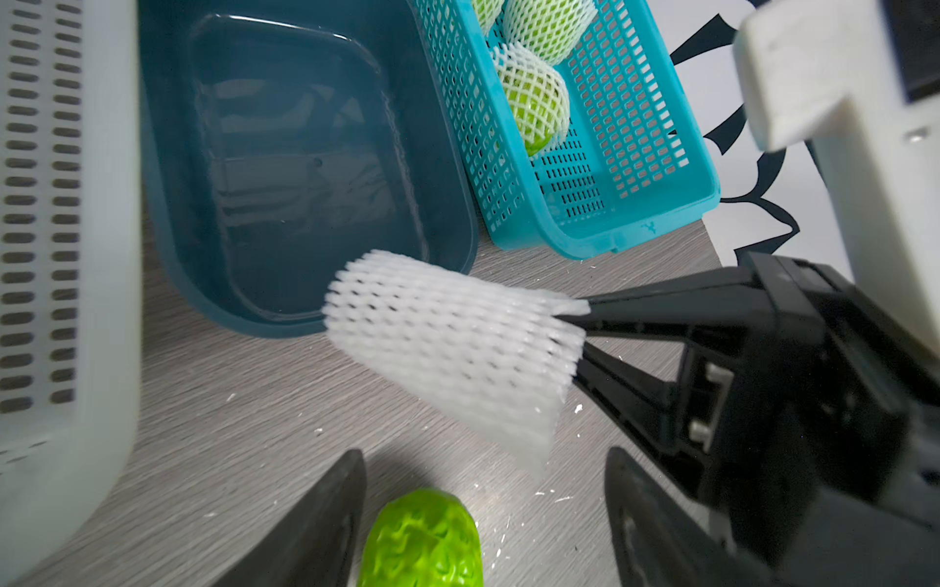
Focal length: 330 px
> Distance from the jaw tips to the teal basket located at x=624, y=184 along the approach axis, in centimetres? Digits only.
34.3
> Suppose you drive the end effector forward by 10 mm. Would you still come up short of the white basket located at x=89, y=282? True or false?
true
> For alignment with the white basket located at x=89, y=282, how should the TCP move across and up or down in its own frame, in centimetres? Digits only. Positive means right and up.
[-12.1, 4.2]
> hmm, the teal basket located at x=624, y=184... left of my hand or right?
right
